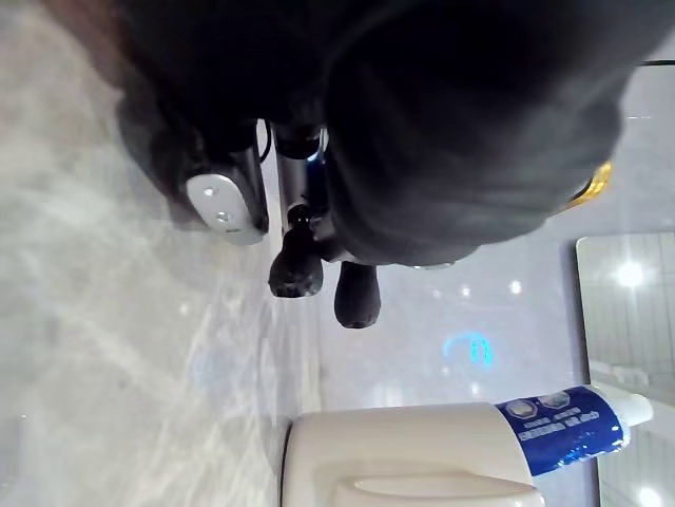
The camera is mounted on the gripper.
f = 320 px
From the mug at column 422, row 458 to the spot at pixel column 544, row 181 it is 0.168 metres.
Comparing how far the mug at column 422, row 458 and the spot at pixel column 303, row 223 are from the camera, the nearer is the spot at pixel column 303, row 223.
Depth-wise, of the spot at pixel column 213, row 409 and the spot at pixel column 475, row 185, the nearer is the spot at pixel column 475, row 185.
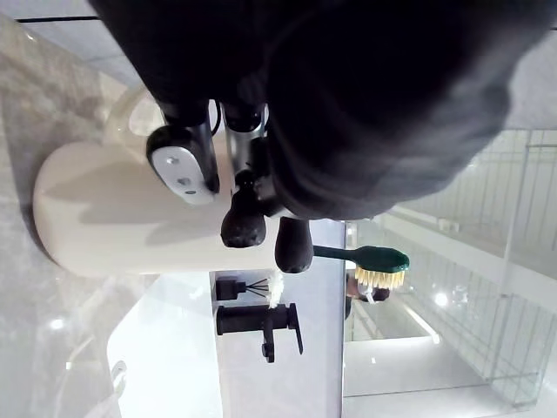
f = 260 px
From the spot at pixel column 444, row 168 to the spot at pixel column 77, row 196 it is 0.156 metres.
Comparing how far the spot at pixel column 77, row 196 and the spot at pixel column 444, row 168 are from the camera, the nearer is the spot at pixel column 444, row 168.
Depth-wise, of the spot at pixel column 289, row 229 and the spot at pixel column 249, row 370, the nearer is the spot at pixel column 289, row 229.
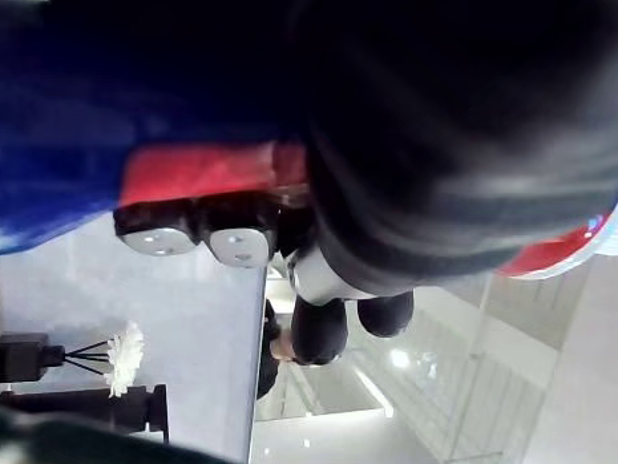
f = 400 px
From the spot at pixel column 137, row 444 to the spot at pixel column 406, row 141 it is 0.072 metres.
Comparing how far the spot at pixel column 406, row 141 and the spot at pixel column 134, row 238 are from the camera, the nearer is the spot at pixel column 406, row 141.
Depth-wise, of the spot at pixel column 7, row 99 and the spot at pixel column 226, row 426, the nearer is the spot at pixel column 7, row 99.
